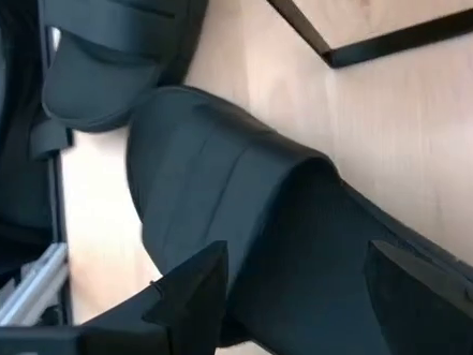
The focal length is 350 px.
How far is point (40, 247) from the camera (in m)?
0.71
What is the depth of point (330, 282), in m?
0.18
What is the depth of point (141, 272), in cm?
25.9
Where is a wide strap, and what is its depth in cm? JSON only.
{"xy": [133, 30], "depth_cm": 19.8}
